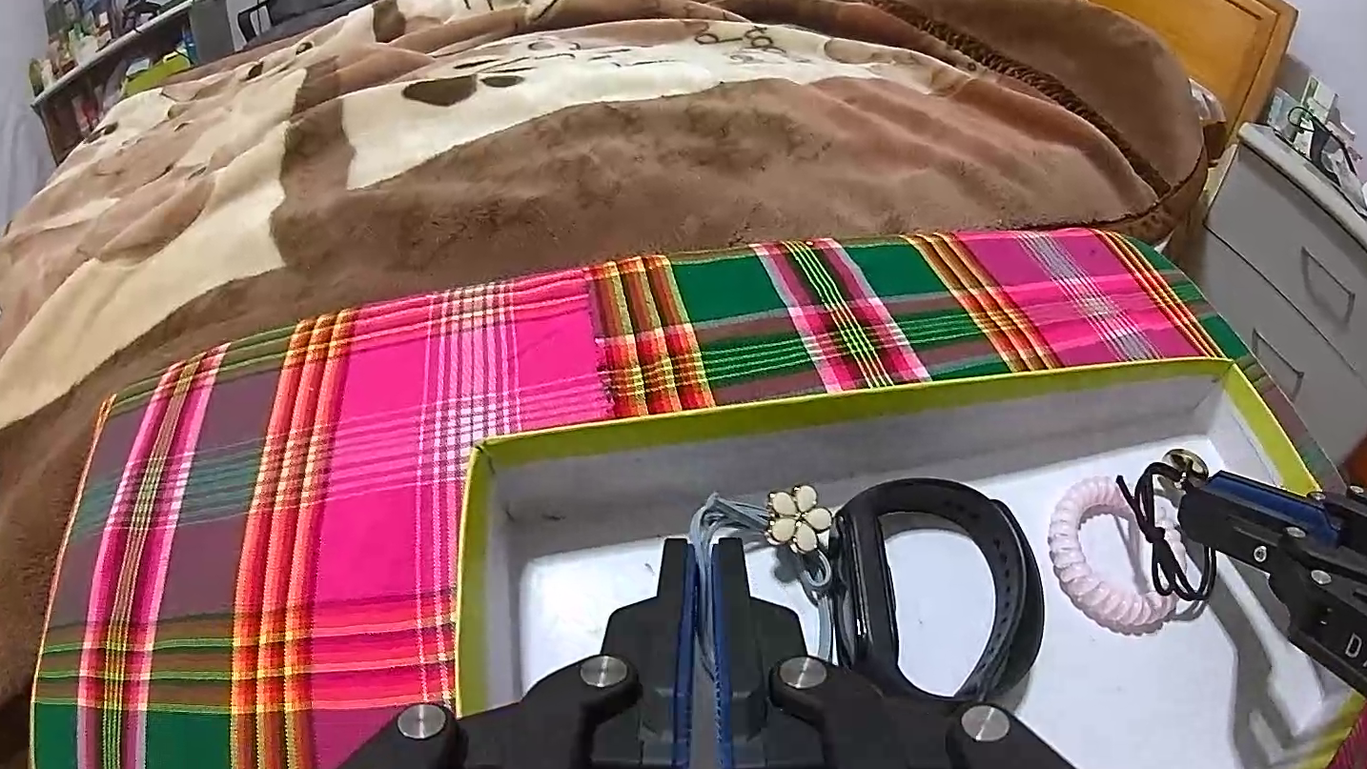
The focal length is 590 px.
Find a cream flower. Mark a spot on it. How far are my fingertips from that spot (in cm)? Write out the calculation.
Where the fingertips would meet: at (707, 556), depth ≈ 13.1 cm
Cream flower: at (797, 521), depth ≈ 14.4 cm
Forward = object depth - fingertip depth = 14.4 - 13.1 = 1.3 cm
Right of the fingertips ≈ 2.3 cm
Down from the fingertips ≈ -0.5 cm
Distance = sqrt(forward^2 + right^2 + down^2) = sqrt(1.3^2 + 2.3^2 + (-0.5)^2) = 2.7 cm
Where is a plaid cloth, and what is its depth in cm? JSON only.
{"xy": [256, 595], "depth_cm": 12.6}
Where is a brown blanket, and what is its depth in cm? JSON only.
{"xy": [569, 95], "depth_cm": 47.3}
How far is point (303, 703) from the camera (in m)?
0.11
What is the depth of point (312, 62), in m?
0.59
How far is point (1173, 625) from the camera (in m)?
0.13
